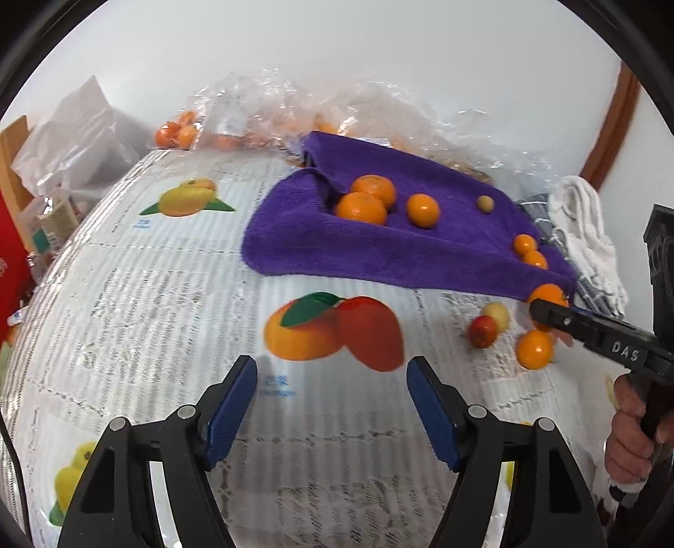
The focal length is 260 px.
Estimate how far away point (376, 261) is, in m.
0.174
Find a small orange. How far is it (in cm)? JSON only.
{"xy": [357, 206], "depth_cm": 18.7}
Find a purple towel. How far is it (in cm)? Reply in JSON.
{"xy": [293, 232], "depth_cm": 15.5}
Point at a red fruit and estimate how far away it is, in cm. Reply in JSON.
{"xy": [483, 330], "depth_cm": 15.5}
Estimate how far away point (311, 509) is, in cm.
8.4
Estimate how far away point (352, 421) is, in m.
0.117
